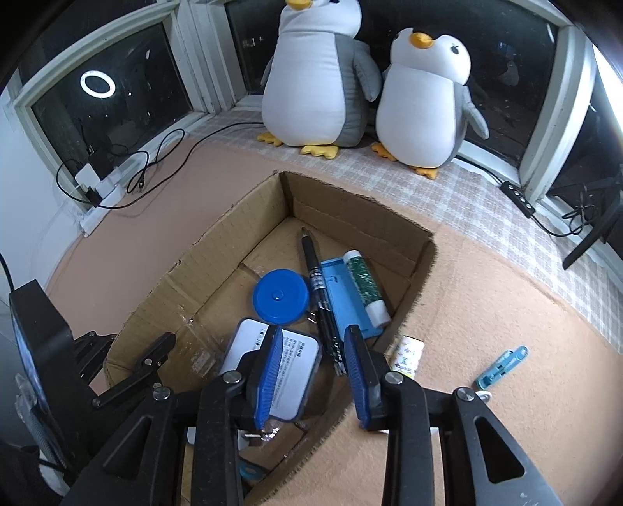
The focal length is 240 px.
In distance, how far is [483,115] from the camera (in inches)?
9.85

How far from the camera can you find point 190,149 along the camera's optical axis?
41.2 cm

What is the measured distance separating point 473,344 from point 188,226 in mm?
362

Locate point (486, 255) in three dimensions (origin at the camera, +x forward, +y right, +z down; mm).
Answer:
(224, 198, -17)

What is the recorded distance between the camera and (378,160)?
321mm

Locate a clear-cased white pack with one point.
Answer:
(292, 369)

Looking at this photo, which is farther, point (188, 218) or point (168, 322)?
point (188, 218)

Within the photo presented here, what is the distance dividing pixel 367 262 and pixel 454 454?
193 millimetres

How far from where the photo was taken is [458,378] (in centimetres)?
16.8

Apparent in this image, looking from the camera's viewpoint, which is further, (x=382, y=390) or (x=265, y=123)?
(x=265, y=123)

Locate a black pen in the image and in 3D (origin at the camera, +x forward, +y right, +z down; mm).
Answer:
[321, 295], at (204, 7, 21)

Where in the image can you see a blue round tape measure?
(280,296)

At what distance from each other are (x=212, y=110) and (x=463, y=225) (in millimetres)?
631

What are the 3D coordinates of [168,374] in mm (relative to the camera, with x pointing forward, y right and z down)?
(190, -142, 102)

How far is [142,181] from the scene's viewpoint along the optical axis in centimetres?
35.7

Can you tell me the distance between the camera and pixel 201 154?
0.388 m

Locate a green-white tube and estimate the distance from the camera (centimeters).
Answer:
(366, 288), 19.2 centimeters

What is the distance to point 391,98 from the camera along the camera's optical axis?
9.38 inches

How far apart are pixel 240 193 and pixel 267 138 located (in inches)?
5.56

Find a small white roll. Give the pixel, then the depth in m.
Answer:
[407, 354], 0.178 m

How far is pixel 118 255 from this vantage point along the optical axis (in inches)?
11.35

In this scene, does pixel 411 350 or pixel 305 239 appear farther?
pixel 305 239

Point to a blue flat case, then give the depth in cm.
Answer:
[346, 299], 20.3 cm
